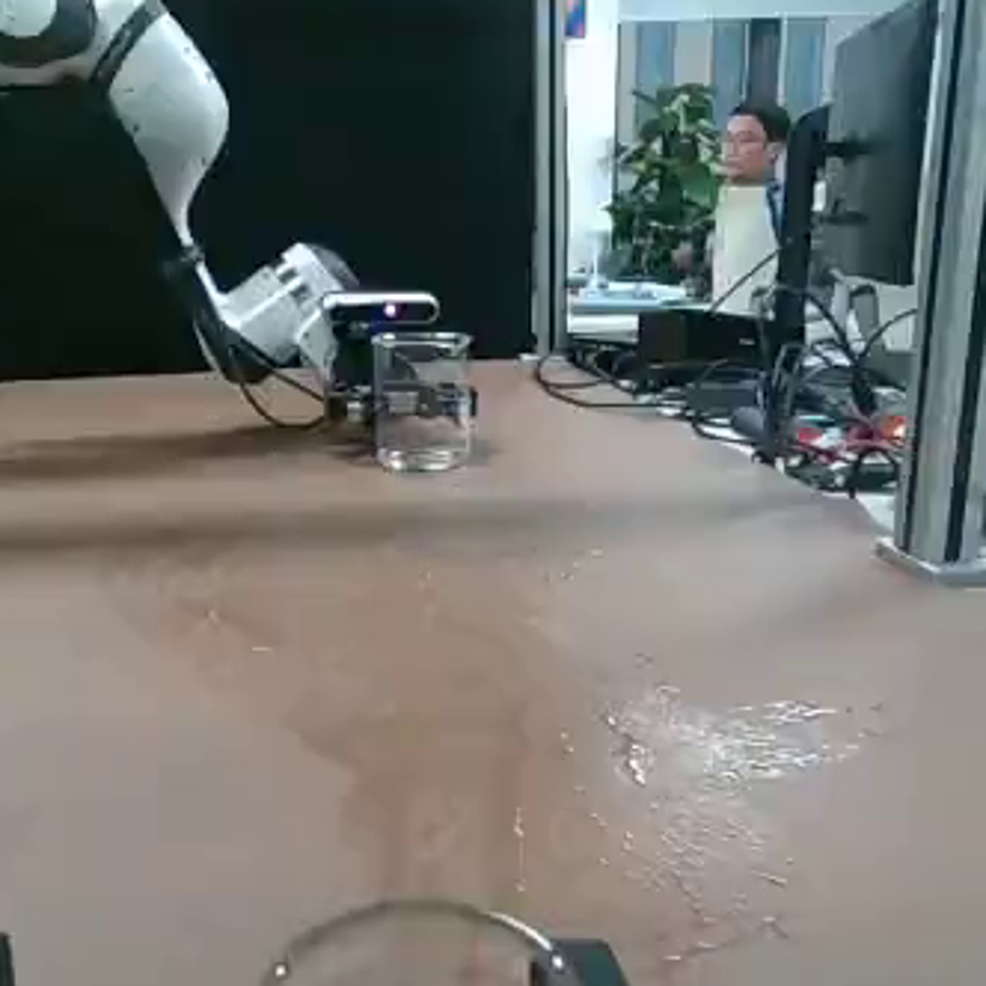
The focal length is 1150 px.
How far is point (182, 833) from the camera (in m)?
0.44
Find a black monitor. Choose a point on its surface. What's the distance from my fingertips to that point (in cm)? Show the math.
Where the fingertips would meet: pixel (288, 966), depth: about 15.6 cm
Black monitor: pixel (886, 60), depth: about 137.2 cm
Ahead = object depth - fingertip depth = 137.2 - 15.6 = 121.6 cm
Right of the fingertips: about 65.1 cm
Down from the fingertips: about -65.9 cm
Straight-line distance = sqrt(ahead^2 + right^2 + down^2) = sqrt(121.6^2 + 65.1^2 + (-65.9)^2) = 152.9 cm
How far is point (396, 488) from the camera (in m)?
1.00
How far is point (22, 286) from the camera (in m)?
1.81
